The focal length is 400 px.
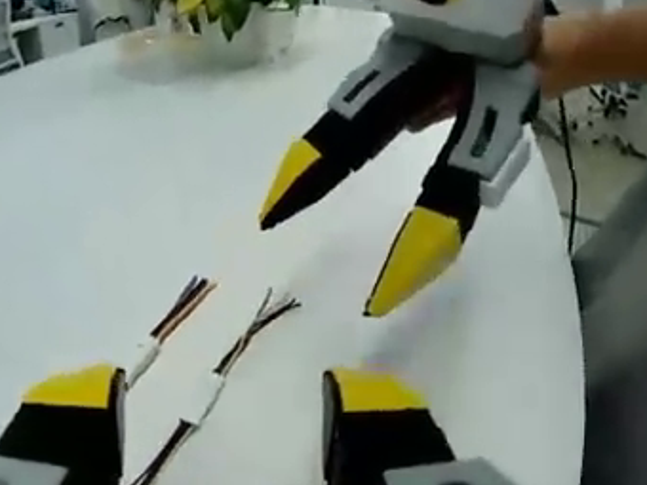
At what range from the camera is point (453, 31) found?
0.550ft

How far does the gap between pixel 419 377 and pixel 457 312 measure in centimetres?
6.2

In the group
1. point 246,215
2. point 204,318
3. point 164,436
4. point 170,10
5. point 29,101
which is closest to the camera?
point 164,436

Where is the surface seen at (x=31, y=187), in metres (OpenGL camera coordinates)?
(-0.308, 0.051, -0.342)

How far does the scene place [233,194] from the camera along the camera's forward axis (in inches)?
14.29

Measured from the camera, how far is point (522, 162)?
16.2 cm

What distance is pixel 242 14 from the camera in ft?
2.03

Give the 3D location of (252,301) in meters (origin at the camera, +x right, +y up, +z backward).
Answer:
(-0.046, -0.040, -0.263)

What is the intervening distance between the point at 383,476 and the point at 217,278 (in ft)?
0.74

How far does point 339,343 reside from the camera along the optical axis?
244 mm

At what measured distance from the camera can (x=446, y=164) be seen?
16.8cm

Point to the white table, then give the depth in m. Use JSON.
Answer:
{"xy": [6, 208], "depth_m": 0.308}

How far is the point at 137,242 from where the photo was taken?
296 millimetres

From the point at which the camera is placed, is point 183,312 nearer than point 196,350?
No

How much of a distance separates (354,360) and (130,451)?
5.32 inches

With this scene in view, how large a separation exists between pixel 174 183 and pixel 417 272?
287mm

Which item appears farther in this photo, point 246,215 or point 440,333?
point 246,215

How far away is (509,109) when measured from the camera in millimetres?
163
